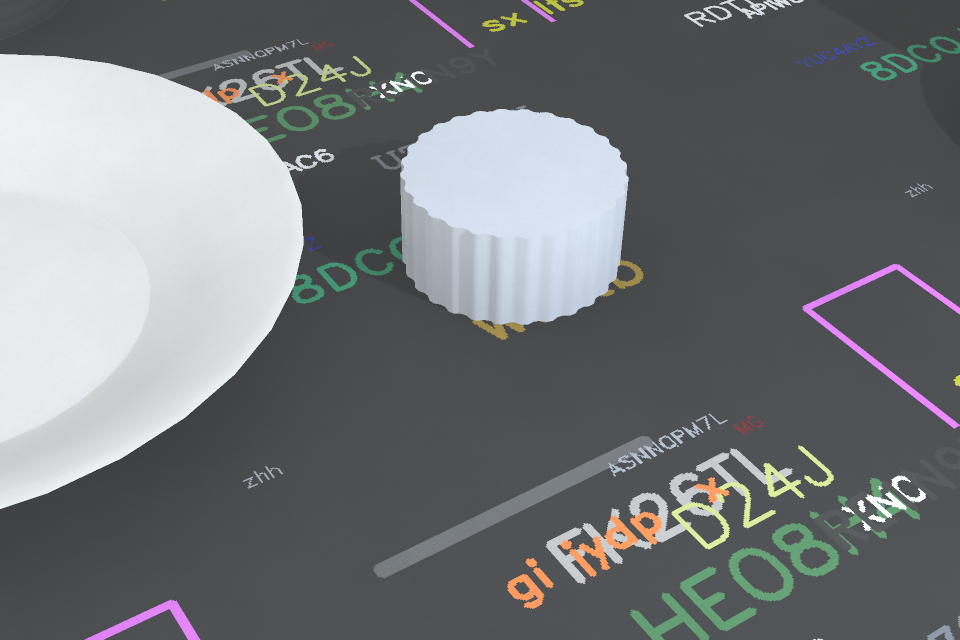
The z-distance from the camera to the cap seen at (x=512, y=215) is 34.5 cm.
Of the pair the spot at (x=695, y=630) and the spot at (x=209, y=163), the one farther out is the spot at (x=209, y=163).
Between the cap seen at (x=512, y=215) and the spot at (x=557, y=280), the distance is 2.0 cm.
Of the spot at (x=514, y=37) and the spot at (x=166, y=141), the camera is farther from the spot at (x=514, y=37).
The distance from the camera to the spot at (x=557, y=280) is 34.9 cm.
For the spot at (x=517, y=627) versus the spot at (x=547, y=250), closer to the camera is the spot at (x=517, y=627).
